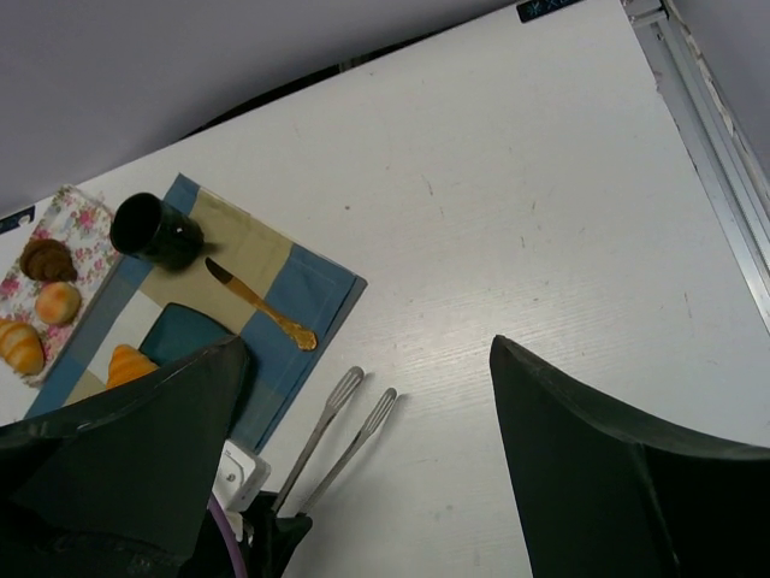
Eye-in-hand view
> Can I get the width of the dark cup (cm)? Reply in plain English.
7.8 centimetres
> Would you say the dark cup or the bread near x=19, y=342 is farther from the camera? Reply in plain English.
the bread
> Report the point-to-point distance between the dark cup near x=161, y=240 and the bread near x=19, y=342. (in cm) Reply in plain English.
approx 32.3 centimetres
